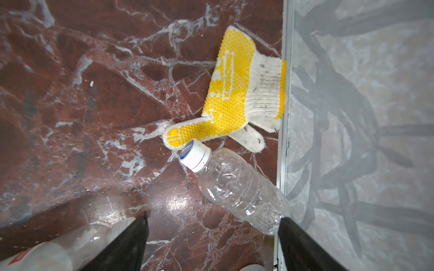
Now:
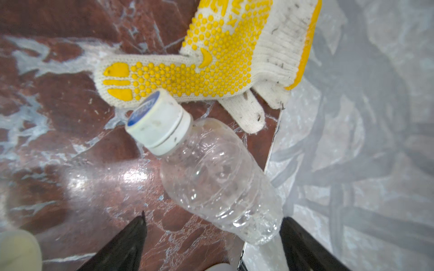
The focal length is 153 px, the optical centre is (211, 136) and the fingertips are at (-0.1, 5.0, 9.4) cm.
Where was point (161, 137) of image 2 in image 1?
[196, 163]
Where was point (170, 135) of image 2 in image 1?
[200, 161]
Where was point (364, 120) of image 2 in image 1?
[347, 129]
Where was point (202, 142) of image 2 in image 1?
[221, 162]
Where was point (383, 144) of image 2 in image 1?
[365, 146]
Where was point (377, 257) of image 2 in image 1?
[387, 245]
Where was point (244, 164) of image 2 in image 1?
[244, 172]
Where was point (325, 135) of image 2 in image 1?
[324, 144]
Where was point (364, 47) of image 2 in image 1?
[333, 76]
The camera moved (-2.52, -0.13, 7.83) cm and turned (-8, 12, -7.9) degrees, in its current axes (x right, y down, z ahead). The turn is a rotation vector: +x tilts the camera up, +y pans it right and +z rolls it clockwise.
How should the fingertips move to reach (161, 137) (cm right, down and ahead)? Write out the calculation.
In image 1: (196, 163)
Lens distortion: small
With the camera's turn undone = (196, 163) rotated by (8, -12, 7.9) degrees = (161, 137)
Shift in x = 161 - 161 = 0 px, too small to triangulate
Depth by eye ~ 8.0 cm
Right of the camera = (x - centre x) * depth / focal length = (161 - 211) * 8.0 / 153 = -2.6 cm
Down from the camera = (y - centre y) * depth / focal length = (137 - 136) * 8.0 / 153 = 0.1 cm
Offset = (right, down, depth) - fingertips = (-2.6, 0.1, 8.0) - (-0.1, 5.0, 9.4) = (-2.5, -4.9, -1.4) cm
Between the fingers? no
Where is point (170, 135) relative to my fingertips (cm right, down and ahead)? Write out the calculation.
In image 1: (200, 161)
Lens distortion: small
With the camera's turn undone = (200, 161) rotated by (8, -12, 7.9) degrees = (165, 136)
Shift in x = 165 - 170 = -5 px, too small to triangulate
Depth by eye ~ 8.1 cm
Right of the camera = (x - centre x) * depth / focal length = (170 - 211) * 8.1 / 153 = -2.2 cm
Down from the camera = (y - centre y) * depth / focal length = (135 - 136) * 8.1 / 153 = -0.1 cm
Offset = (right, down, depth) - fingertips = (-2.2, -0.1, 8.1) - (-0.1, 5.0, 9.4) = (-2.1, -5.1, -1.3) cm
Between the fingers? no
